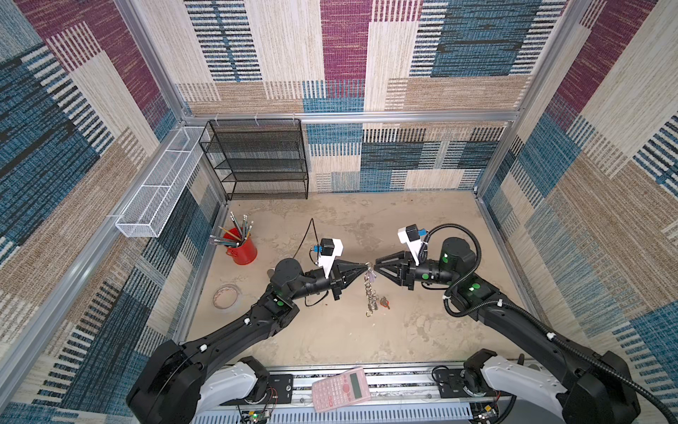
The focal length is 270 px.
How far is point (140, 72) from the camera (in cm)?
76.8
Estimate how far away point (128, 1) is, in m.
0.687
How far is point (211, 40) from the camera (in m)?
0.771
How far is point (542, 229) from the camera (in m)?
0.886
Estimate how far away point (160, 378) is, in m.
0.453
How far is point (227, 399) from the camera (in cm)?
57.4
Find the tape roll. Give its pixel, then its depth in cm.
(225, 296), 93.1 cm
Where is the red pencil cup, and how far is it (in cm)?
(242, 248), 94.1 cm
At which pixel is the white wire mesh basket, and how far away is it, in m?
(143, 217), 0.711 m
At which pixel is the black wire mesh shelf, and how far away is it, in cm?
(253, 159), 111.8 cm
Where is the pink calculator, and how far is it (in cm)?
(344, 390), 73.7 cm
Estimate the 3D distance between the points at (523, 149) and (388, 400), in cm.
94.5
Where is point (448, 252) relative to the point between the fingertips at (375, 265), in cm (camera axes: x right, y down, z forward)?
14.4, -4.8, -11.6
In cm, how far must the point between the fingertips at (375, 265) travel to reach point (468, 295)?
22.5
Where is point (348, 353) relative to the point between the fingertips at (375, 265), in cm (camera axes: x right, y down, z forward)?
-6.9, 28.8, 11.7
